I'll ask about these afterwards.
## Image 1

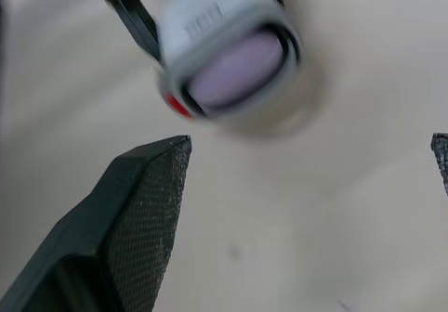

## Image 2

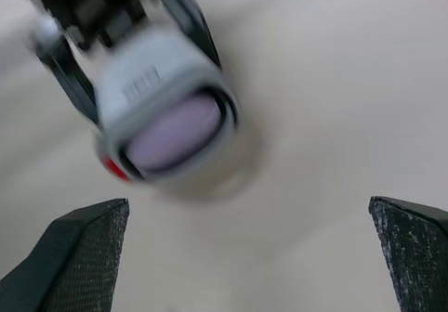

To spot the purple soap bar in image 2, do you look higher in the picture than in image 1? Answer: no
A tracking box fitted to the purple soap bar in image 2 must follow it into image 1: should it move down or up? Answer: up
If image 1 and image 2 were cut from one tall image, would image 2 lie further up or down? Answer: up
